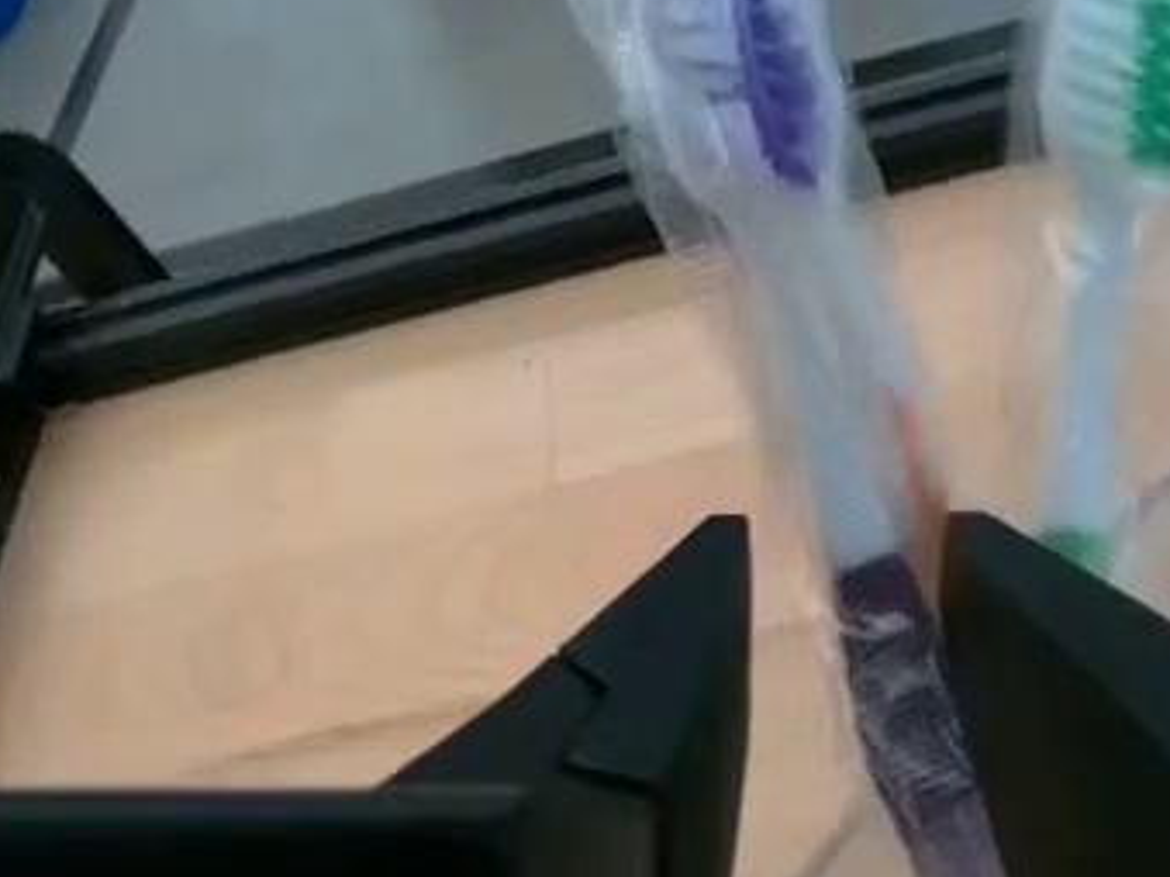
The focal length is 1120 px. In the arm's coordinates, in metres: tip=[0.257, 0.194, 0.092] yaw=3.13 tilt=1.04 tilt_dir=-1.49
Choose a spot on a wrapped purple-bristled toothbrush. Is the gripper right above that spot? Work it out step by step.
Wrapped purple-bristled toothbrush: at (764, 105)
Where the gripper would land: (840, 551)
Gap right in the image ≈ -0.001 m
Gap up in the image ≈ 0.017 m
Image right, in the arm's axes = (cos(yaw), sin(yaw)) = (cos(3.13), sin(3.13)) = (-1.000, 0.012)
Image up, in the arm's axes = (-sin(yaw), cos(yaw)) = (-0.012, -1.000)
Move = gap right × image right + gap up × image up = -0.001 × (-1.000, 0.012) + 0.017 × (-0.012, -1.000) = (0.001, -0.017) m
Target = tip + move = (0.257, 0.194) + (0.001, -0.017) = (0.258, 0.177) m
Length of the move = √(0.001² + (-0.017)²) = 0.017 m
Lined up (within 0.02 m)? 0.017 < 0.02, so yes
